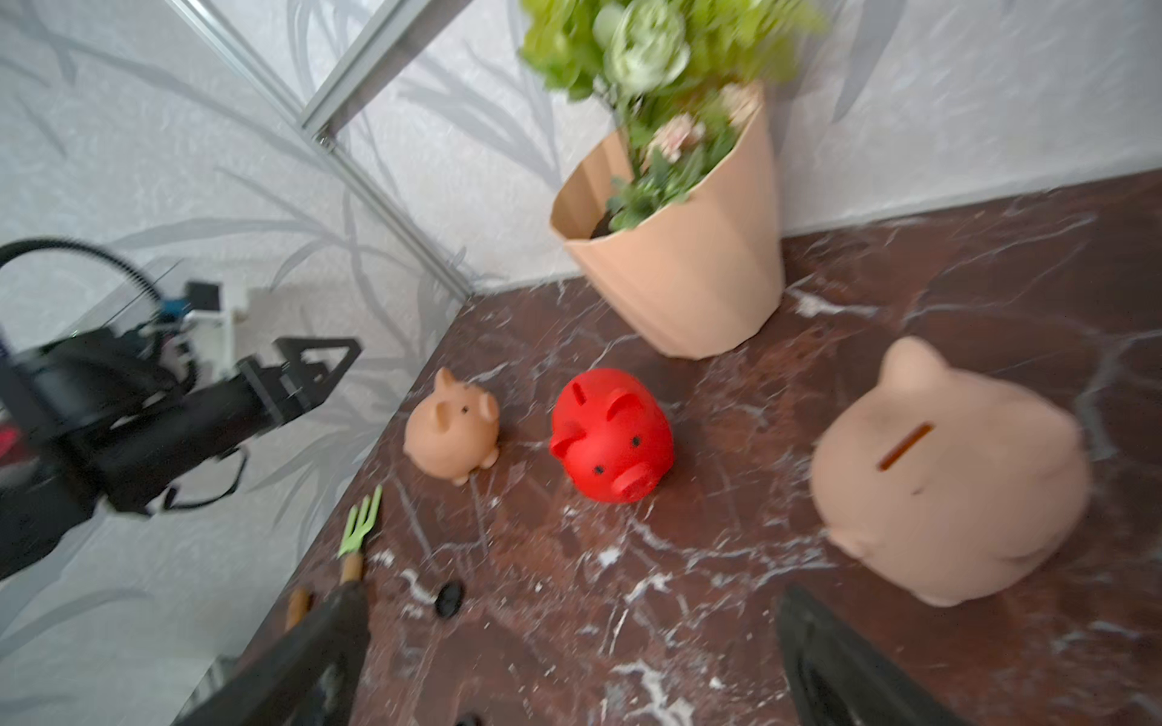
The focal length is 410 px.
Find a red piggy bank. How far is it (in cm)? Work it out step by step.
Position in the image: (610, 434)
Endpoints: (570, 381), (651, 492)
Span in the image = √((651 - 570)² + (492 - 381)²) = 137 px
Real span ≈ 11.1 cm
Depth = focal length × real span / span in the image = 410 × 11.1 / 137 = 33.2 cm
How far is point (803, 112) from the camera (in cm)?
40.1
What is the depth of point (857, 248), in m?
0.40
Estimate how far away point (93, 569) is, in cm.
54.9
